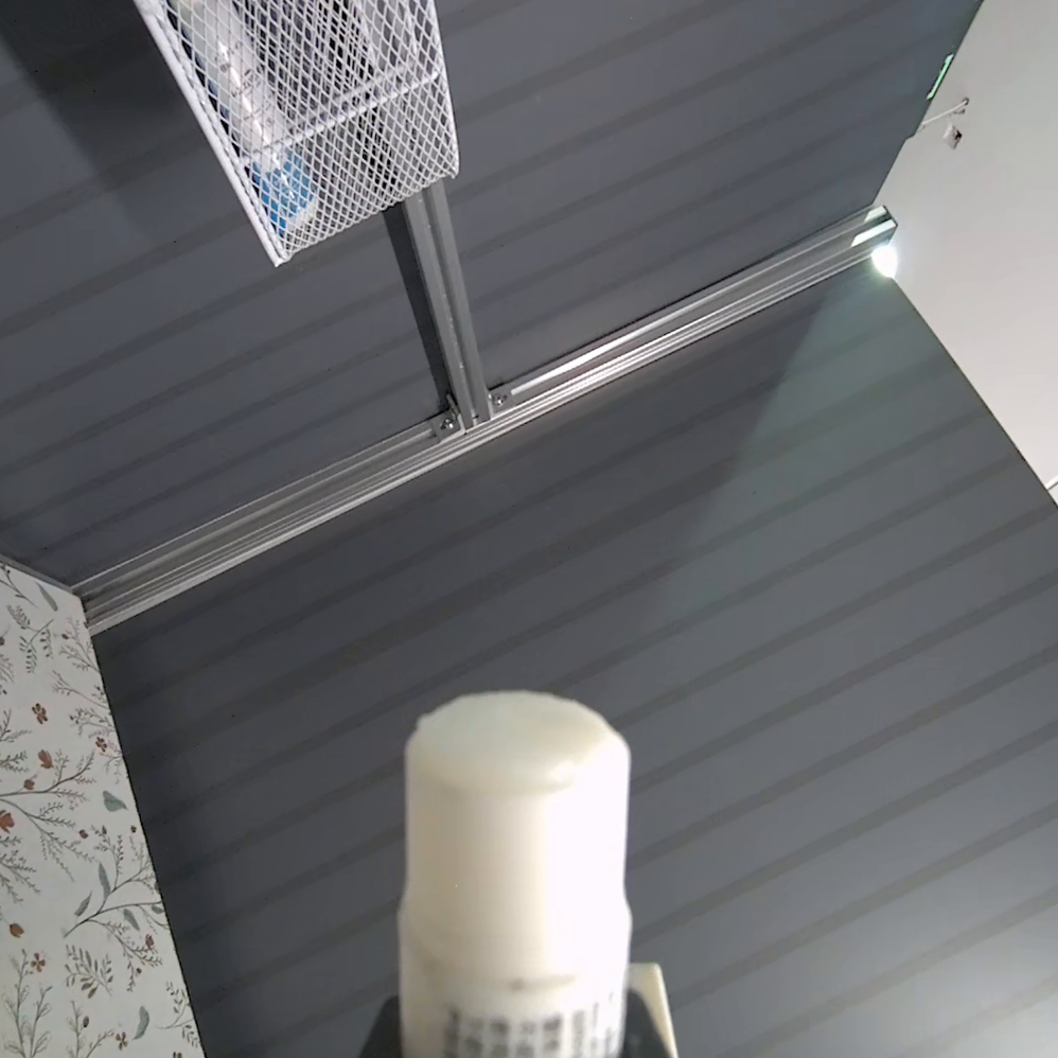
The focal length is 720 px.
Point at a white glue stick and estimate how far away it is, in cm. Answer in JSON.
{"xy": [517, 922], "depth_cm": 6.9}
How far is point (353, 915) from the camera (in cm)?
67.7
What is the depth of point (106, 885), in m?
0.588
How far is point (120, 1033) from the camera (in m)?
0.536
